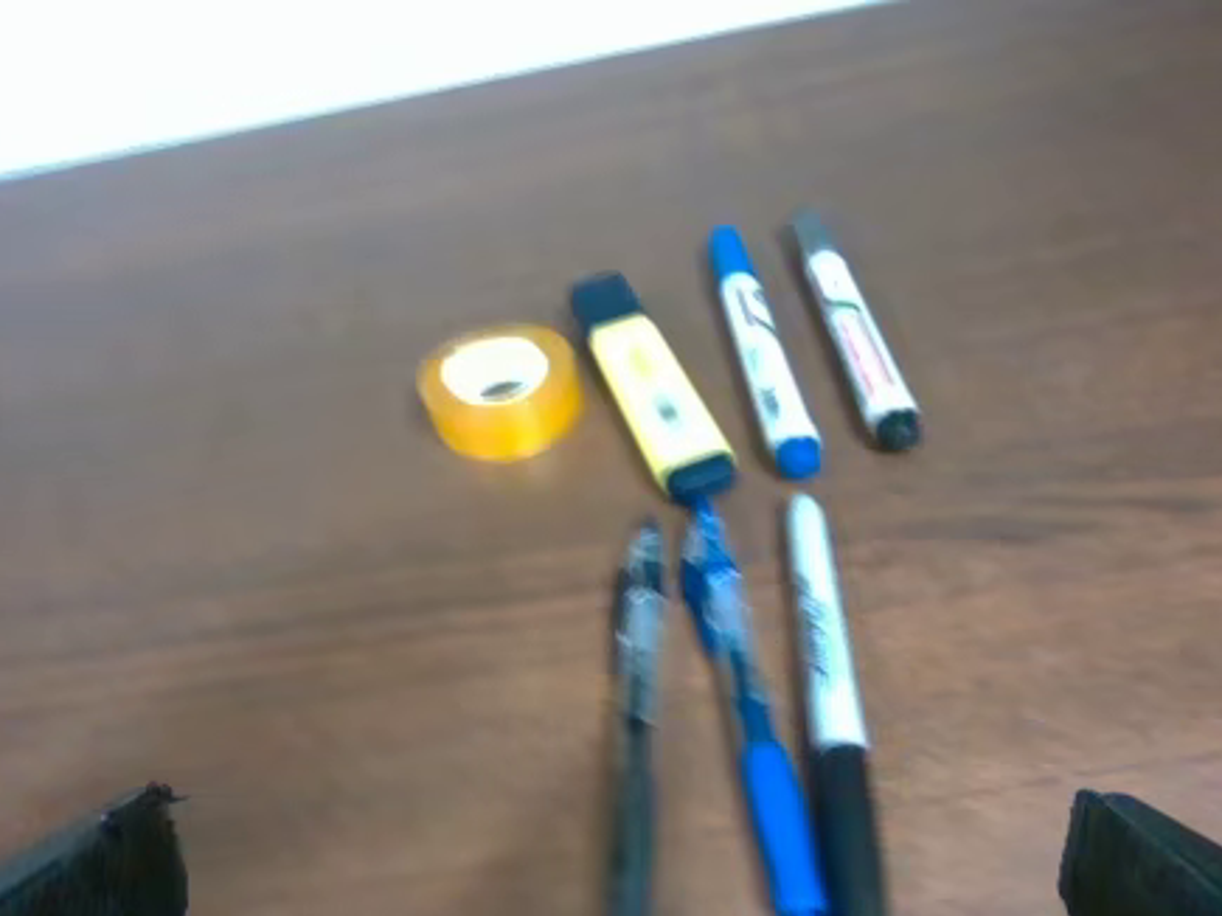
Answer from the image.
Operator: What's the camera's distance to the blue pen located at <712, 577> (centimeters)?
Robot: about 26.6 centimeters
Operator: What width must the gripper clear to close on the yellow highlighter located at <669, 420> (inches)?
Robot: about 1.0 inches
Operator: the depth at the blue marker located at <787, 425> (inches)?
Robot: about 11.6 inches
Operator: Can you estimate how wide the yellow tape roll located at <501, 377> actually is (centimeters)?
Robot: about 5.4 centimeters
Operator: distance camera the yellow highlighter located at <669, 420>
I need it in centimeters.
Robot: about 30.4 centimeters
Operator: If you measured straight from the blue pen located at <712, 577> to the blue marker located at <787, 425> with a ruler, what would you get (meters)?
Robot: about 0.061 meters
